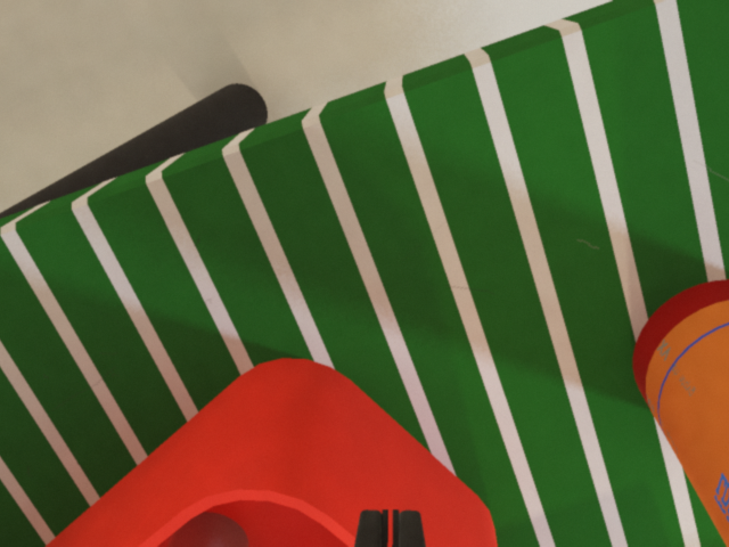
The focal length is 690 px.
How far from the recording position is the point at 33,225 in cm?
23.8

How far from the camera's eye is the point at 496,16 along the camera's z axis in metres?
1.03

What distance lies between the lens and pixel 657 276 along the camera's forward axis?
231mm

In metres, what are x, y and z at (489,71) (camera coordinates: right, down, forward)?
(0.038, -0.061, 0.209)

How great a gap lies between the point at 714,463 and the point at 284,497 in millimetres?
114

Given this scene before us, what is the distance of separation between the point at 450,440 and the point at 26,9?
108.5 centimetres

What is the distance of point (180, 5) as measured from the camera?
3.473 ft

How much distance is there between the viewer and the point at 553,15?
3.375 ft

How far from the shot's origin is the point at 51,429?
27.1 centimetres

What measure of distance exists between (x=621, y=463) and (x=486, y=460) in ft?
0.17

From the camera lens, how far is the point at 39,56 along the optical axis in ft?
3.62

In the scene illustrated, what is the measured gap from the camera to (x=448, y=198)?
225 millimetres

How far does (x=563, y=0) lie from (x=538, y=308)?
0.92 metres

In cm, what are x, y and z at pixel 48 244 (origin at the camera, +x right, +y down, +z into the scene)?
(-10.7, -1.0, 24.0)

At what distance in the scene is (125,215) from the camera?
235 millimetres

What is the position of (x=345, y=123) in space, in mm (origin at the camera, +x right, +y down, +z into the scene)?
(-6, -47, 218)
